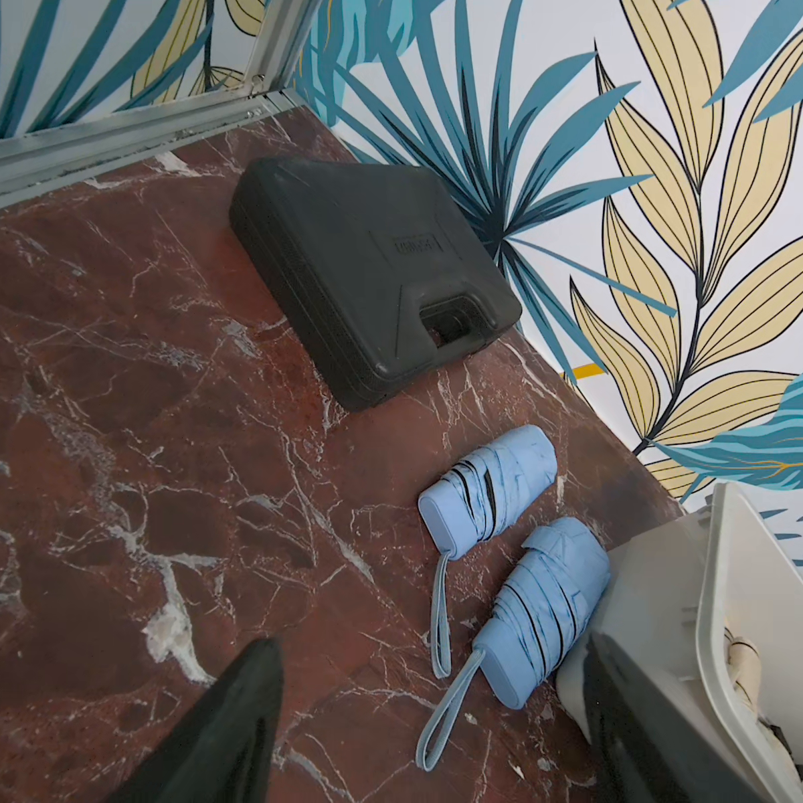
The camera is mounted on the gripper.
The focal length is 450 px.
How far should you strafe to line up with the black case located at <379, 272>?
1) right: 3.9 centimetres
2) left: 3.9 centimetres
2
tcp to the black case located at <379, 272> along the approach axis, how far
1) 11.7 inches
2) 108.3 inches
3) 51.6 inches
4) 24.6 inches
1
